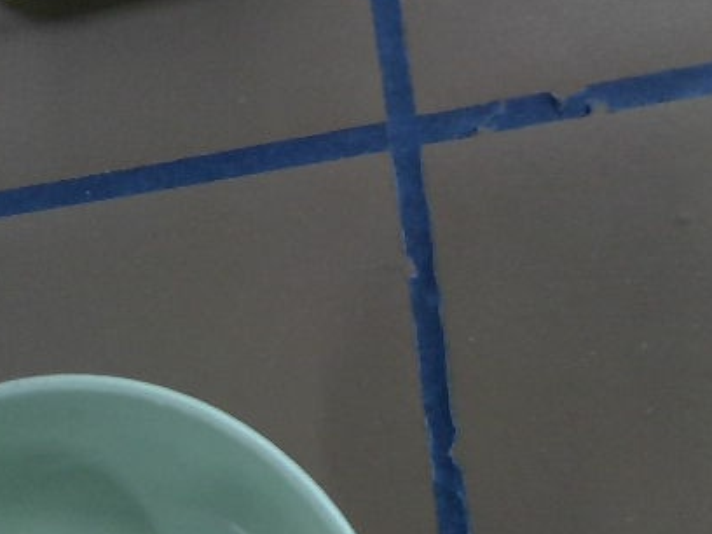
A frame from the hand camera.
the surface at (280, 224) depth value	0.272 m
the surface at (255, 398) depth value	0.265 m
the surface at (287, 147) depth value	0.274 m
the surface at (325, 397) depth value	0.261 m
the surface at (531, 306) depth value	0.251 m
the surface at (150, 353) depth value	0.275 m
